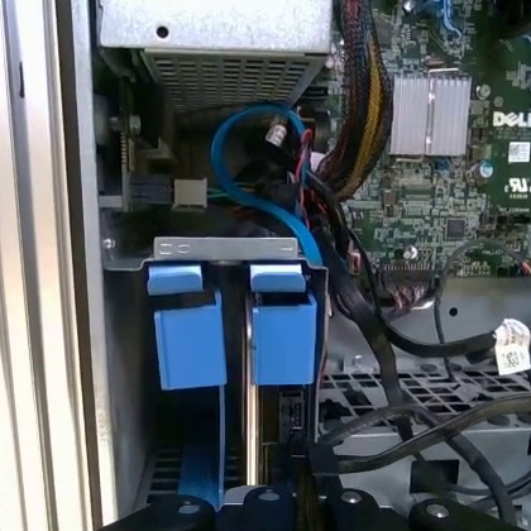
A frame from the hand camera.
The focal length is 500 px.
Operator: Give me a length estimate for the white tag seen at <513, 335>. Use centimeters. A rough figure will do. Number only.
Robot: 2
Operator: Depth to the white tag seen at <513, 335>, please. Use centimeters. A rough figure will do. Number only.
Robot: 19
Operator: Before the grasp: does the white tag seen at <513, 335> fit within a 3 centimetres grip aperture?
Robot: Yes.
